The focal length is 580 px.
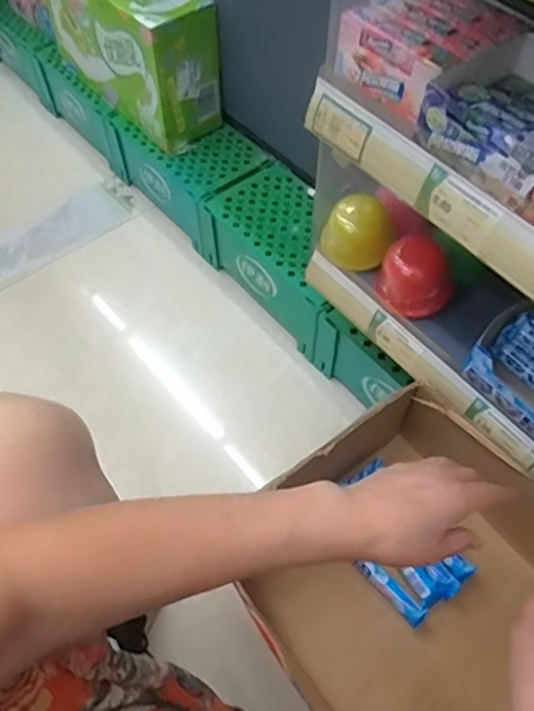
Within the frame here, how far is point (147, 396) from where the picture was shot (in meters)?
0.89

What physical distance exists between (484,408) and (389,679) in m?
0.30

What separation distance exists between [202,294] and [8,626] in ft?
2.39

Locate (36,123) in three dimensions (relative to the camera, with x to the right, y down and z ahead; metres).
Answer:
(-0.575, -0.580, 1.467)

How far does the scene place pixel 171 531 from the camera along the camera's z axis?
12.16 inches

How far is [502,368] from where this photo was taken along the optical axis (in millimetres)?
599

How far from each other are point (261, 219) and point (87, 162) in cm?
86.2

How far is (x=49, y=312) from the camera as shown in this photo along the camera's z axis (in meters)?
0.97

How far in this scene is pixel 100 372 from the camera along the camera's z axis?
0.91 m

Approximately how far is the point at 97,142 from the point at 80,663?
970 mm

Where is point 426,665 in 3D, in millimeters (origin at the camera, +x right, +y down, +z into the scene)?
(165, 321, 594)

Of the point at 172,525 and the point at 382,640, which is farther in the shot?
the point at 382,640

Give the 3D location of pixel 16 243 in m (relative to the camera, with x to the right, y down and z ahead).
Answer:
(-0.437, -0.195, 1.018)

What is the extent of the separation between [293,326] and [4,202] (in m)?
1.16

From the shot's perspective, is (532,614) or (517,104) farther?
(517,104)

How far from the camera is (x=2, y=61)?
4.273 ft

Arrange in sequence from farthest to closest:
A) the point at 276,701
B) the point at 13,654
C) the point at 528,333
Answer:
the point at 276,701 > the point at 528,333 > the point at 13,654

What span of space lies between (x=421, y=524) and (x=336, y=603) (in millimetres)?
320

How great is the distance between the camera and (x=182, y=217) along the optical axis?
3.182ft

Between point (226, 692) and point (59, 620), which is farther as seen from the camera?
point (226, 692)

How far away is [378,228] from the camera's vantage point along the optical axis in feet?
2.11

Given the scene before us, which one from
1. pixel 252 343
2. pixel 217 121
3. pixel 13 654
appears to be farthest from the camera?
pixel 217 121

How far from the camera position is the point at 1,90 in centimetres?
135.6
